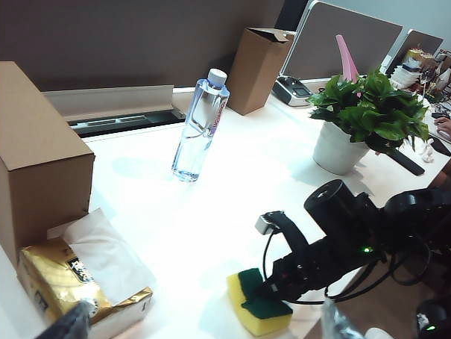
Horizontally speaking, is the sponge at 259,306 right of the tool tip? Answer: Yes.
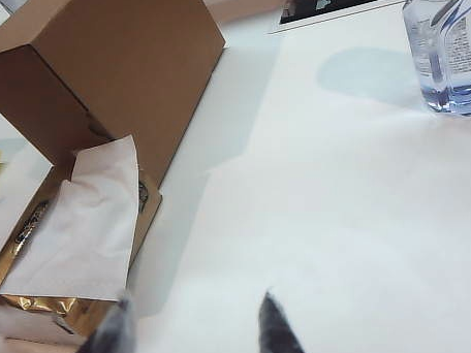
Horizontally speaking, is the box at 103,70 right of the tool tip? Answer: No.
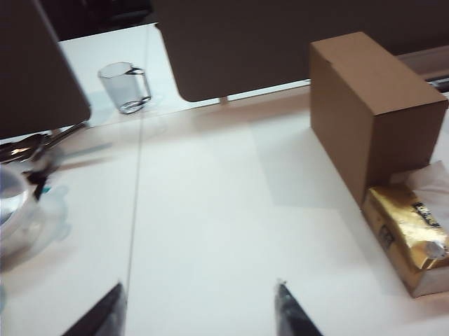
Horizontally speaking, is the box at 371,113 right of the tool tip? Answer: Yes.
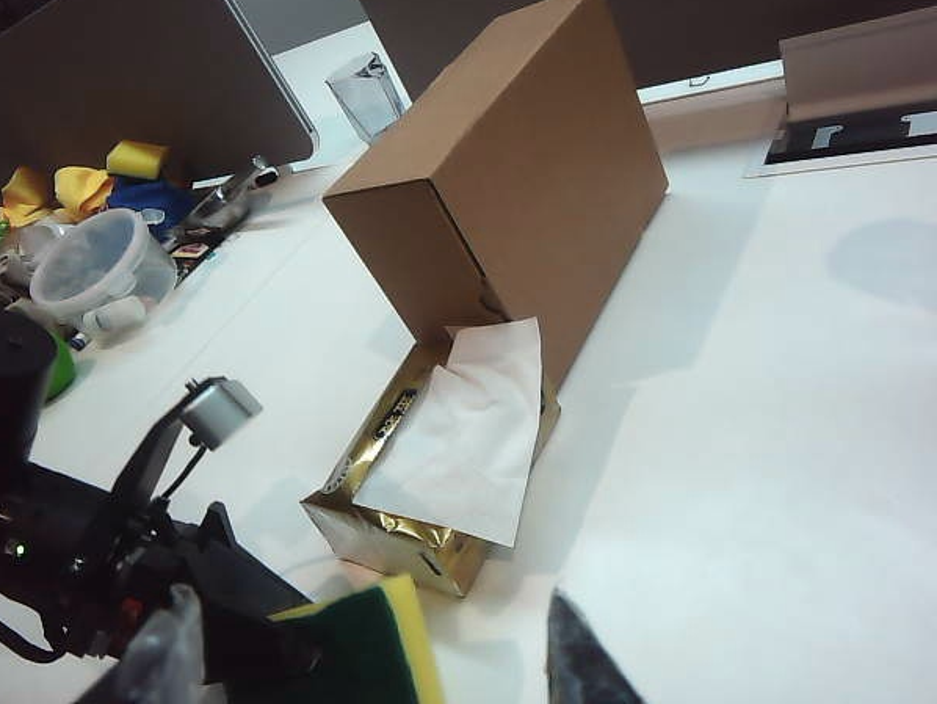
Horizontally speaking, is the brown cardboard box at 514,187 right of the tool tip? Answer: Yes.
